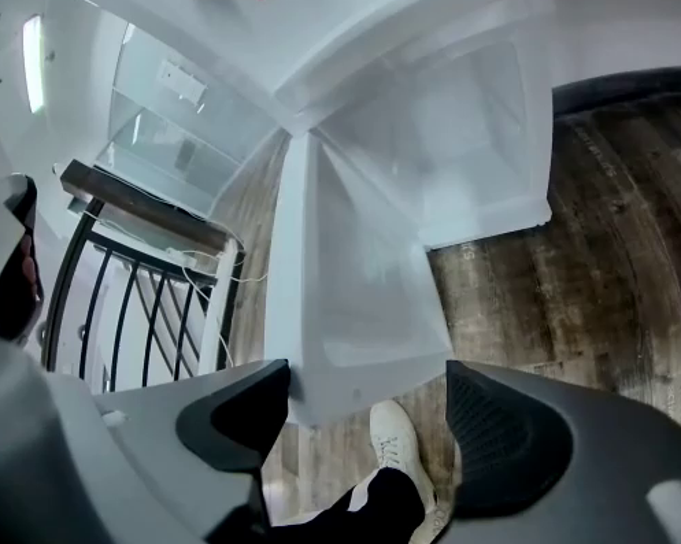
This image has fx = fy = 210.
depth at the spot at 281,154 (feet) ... 5.5
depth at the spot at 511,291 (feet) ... 1.1
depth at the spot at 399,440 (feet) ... 1.1
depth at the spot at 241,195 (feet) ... 6.9
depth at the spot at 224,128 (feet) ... 7.2
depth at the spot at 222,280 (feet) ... 4.1
